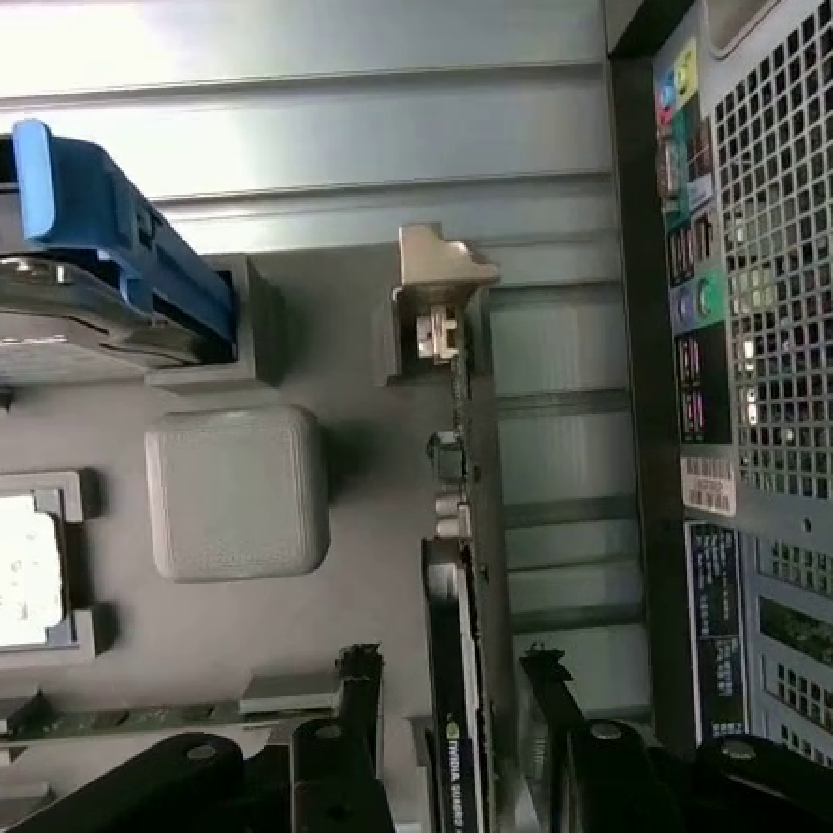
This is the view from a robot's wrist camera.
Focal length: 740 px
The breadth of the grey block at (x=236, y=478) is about 0.029 meters.
